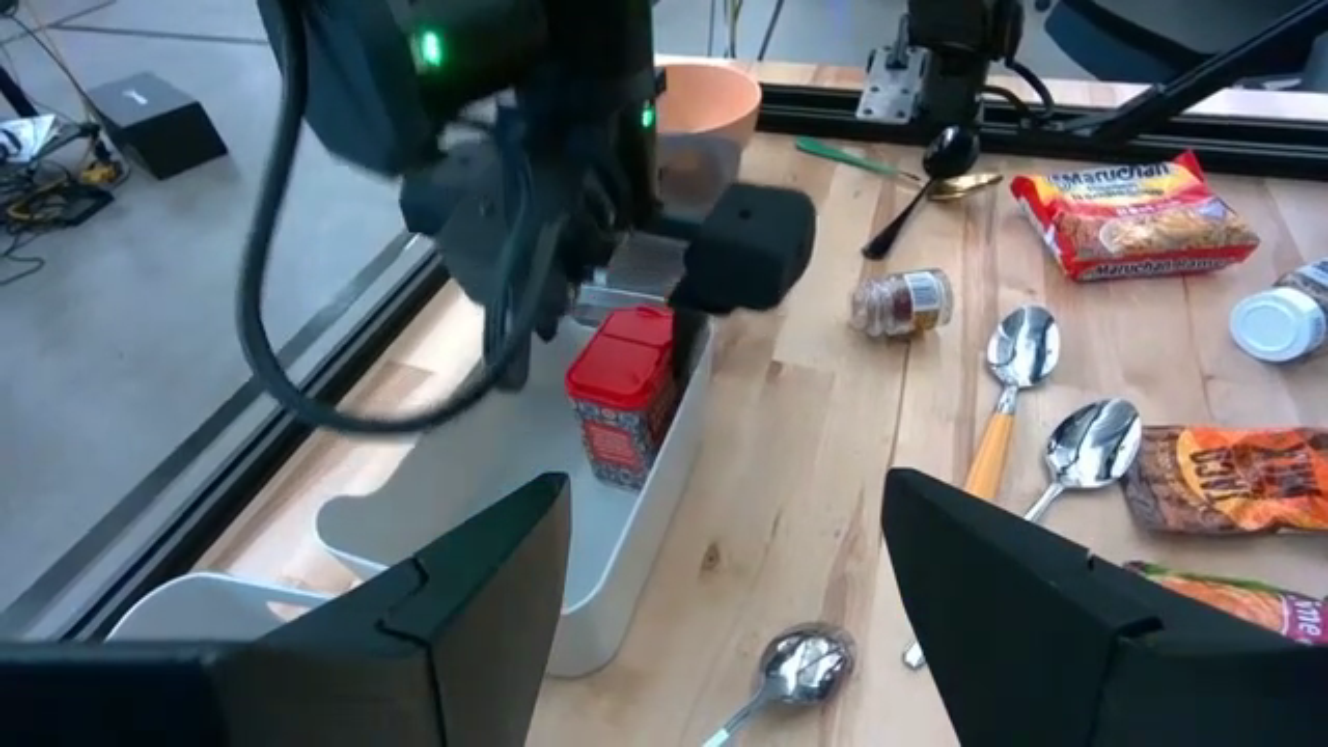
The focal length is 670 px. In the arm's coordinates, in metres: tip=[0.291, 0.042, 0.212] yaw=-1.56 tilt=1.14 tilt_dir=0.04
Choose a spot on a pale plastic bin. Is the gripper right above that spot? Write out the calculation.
Pale plastic bin: pixel (625, 544)
Spot straight below the gripper: below the picture
Gap right in the picture ≈ -0.041 m
Gap up in the picture ≈ 0.086 m
Picture right, in the arm's axes = (cos(yaw), sin(yaw)) = (cos(-1.56), sin(-1.56)) = (0.011, -1.000)
Picture up, in the arm's axes = (-sin(yaw), cos(yaw)) = (1.000, 0.011)
Move = gap right × picture right + gap up × picture up = -0.041 × (0.011, -1.000) + 0.086 × (1.000, 0.011) = (0.086, 0.042) m
New position = tip + move = (0.291, 0.042) + (0.086, 0.042) = (0.377, 0.084) m
Length of the move = √(0.086² + 0.042²) = 0.096 m
Lined up (within 0.02 m)? 0.096 ≥ 0.02, so no
